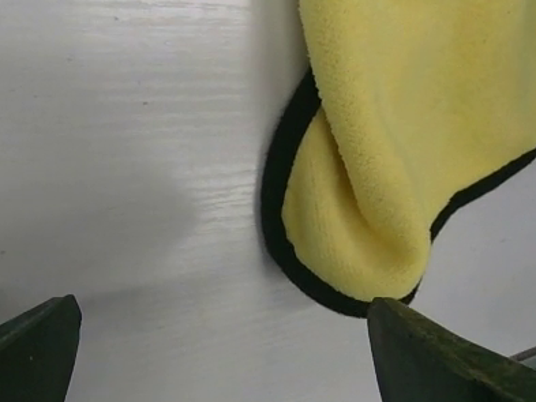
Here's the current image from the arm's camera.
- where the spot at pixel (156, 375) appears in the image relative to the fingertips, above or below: below
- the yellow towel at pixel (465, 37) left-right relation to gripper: right
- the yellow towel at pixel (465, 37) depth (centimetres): 21.0
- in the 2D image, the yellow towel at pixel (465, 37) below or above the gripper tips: above
